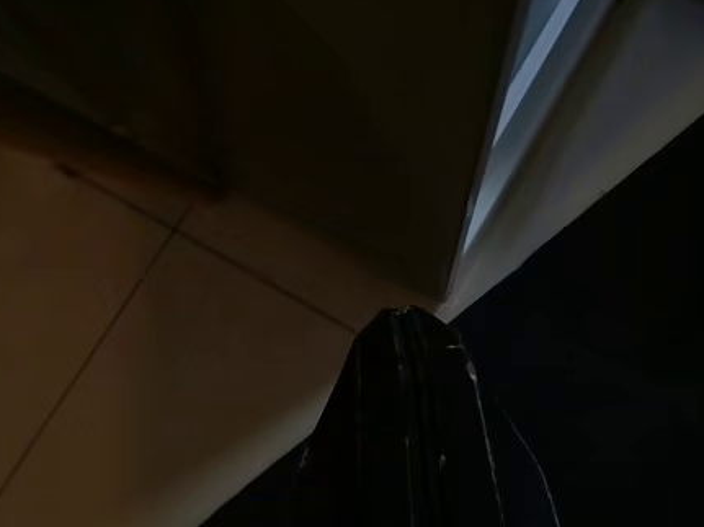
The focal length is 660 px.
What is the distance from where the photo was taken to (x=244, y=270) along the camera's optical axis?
0.758m

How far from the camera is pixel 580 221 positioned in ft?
2.378

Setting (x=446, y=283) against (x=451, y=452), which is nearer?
(x=451, y=452)

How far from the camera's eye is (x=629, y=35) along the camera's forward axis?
2.576ft

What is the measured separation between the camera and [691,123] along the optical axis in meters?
0.749

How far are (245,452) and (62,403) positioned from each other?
216mm

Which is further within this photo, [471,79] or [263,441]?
[263,441]

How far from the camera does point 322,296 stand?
2.427ft

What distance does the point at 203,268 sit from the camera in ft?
2.505

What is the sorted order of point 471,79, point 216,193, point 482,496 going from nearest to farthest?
1. point 482,496
2. point 471,79
3. point 216,193

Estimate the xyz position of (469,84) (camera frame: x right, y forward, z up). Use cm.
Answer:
(5.1, 28.9, 7.9)

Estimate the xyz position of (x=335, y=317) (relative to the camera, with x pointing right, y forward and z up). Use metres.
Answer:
(-0.018, 0.732, -0.059)

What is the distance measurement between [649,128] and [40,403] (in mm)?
753

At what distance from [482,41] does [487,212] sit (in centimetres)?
41.6

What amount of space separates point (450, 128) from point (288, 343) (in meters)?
0.442

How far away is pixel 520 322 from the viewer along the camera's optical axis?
2.301 feet

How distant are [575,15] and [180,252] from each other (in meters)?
0.494

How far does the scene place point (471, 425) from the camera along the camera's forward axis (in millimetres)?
77

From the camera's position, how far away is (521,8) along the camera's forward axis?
9.26 inches

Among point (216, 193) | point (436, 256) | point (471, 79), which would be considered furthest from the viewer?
point (216, 193)

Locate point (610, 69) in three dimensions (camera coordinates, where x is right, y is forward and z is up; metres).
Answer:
(0.304, 0.774, 0.229)

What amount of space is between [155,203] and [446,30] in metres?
0.594

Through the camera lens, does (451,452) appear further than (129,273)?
No
